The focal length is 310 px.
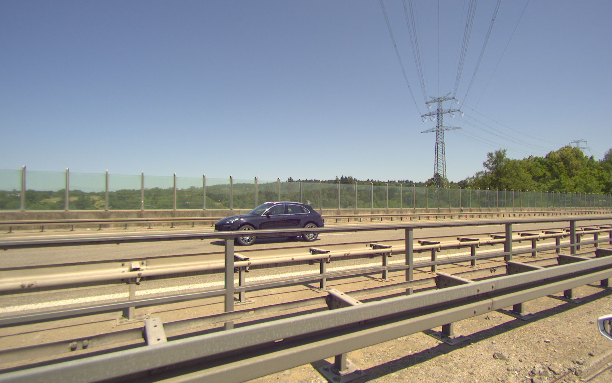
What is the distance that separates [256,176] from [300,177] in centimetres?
395

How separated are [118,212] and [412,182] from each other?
27648 millimetres

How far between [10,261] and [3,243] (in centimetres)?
556

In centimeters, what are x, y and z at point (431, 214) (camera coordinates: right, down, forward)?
(1385, 224, 3535)

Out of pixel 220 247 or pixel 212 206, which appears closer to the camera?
pixel 220 247

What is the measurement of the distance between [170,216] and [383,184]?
20.6 m

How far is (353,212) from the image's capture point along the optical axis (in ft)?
92.2

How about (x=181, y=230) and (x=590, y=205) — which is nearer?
(x=181, y=230)

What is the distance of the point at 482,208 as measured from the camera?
40503mm

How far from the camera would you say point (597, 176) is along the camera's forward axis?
71.8 meters

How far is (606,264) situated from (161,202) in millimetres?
22141

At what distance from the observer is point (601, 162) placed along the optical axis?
74293mm

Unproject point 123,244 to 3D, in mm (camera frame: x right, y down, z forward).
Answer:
(-6889, 1811, 11706)

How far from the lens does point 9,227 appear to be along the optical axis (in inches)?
685

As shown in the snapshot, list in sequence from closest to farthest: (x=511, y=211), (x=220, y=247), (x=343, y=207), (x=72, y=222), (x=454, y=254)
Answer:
(x=454, y=254) → (x=220, y=247) → (x=343, y=207) → (x=72, y=222) → (x=511, y=211)

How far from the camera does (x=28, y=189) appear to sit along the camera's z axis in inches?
709

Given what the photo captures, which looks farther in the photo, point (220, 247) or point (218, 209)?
point (218, 209)

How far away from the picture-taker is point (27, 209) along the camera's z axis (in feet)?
58.7

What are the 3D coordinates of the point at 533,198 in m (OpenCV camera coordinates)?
(34.54, 0.72, 48.17)

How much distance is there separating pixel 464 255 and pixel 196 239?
10089 millimetres

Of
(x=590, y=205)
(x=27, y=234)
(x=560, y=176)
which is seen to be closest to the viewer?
(x=27, y=234)

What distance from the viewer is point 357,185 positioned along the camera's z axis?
30.3m

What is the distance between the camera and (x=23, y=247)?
35.8ft
